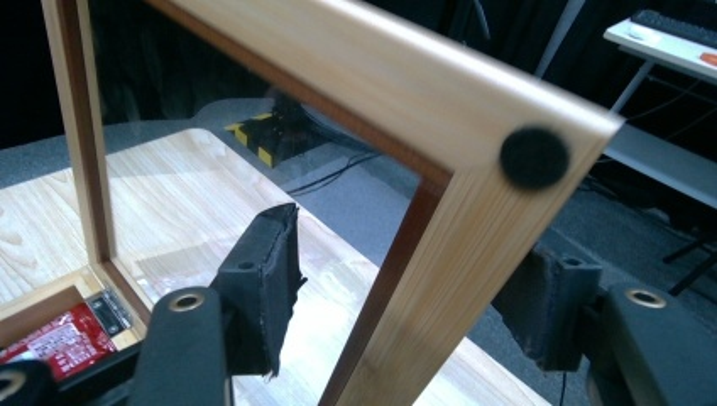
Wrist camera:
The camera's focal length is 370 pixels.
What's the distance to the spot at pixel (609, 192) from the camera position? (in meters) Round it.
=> Estimated at 1.80 meters.
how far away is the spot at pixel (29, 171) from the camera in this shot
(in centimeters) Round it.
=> Depth: 127 centimeters.
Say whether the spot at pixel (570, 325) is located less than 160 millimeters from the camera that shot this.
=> Yes
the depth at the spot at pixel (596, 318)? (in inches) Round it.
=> 3 inches or so.
